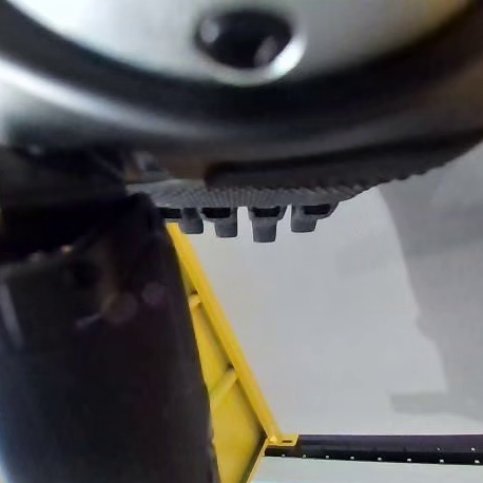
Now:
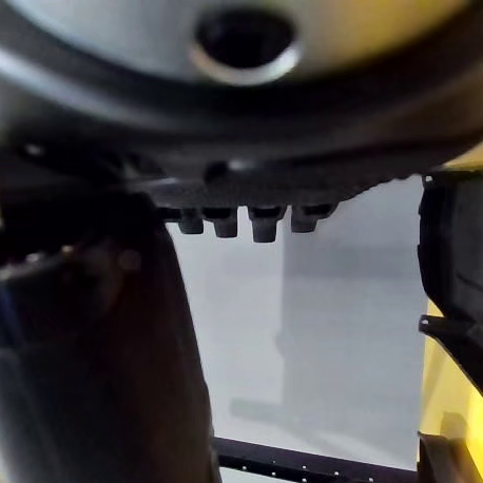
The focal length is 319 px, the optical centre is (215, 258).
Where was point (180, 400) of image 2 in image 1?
on the gripper
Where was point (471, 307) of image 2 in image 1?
out of view
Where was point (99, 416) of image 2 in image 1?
on the gripper
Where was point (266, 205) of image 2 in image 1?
on the gripper
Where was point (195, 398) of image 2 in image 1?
on the gripper
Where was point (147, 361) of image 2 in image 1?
on the gripper
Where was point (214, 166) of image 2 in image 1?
on the gripper
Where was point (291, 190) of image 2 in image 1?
on the gripper
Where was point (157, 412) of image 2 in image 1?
on the gripper
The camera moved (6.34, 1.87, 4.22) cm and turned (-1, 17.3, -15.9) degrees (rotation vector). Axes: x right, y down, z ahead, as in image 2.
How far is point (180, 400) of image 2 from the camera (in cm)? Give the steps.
In image 1: it moves with the camera, so can't triangulate
Depth ≈ 6.6 cm
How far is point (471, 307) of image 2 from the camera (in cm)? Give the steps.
In image 1: out of view, so can't triangulate
Depth ≈ 23.6 cm
